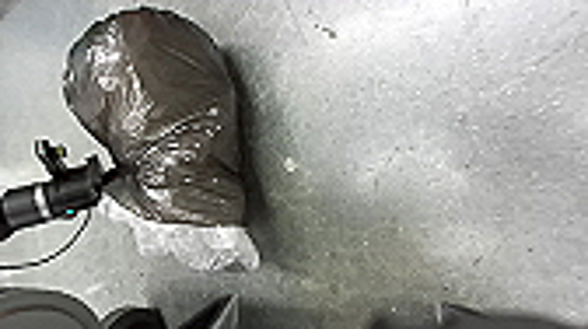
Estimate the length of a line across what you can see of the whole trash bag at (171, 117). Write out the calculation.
Actual span: about 20.3 cm
Opposite edges: (81, 125), (235, 113)
Span in pixels = sqrt((235 - 81)^2 + (125 - 113)^2) = 154 px
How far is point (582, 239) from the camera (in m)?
0.269
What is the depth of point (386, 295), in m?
0.375
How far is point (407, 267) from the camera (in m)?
0.357
